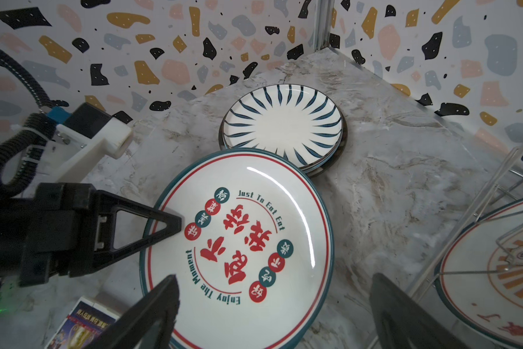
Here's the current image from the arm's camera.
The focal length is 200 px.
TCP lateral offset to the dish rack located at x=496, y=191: Right: 32.4cm.
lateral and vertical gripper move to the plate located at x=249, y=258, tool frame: Left: 2.7cm; down: 9.1cm.
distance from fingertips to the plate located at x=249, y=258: 13.3cm.
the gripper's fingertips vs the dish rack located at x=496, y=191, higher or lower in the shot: Lower.
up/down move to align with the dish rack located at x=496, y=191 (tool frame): Down: 6.3cm.
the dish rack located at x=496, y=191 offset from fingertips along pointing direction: 17.7cm.
